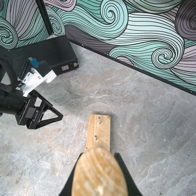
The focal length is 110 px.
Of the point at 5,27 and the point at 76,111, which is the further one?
the point at 5,27

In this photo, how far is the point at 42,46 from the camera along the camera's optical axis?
57.1cm

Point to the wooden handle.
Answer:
(99,173)

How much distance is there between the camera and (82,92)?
1.665ft

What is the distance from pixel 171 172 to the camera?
1.190ft

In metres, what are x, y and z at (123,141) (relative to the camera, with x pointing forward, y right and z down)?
(0.407, 0.095, 0.149)

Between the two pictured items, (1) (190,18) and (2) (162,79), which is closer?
(1) (190,18)

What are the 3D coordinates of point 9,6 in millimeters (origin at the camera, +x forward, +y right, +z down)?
(522, -425, -409)

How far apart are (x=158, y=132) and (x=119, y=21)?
47.8 centimetres

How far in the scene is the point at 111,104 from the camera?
47.9 cm

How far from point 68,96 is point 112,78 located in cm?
23.0

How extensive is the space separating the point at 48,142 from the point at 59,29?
0.69 metres

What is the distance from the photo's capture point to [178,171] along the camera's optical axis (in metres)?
0.36

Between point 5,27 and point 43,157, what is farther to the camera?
point 5,27

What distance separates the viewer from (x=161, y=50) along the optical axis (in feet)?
1.60

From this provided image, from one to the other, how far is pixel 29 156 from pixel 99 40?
611mm

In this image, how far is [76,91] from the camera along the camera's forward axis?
1.672 ft

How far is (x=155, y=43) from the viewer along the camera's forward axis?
482 mm
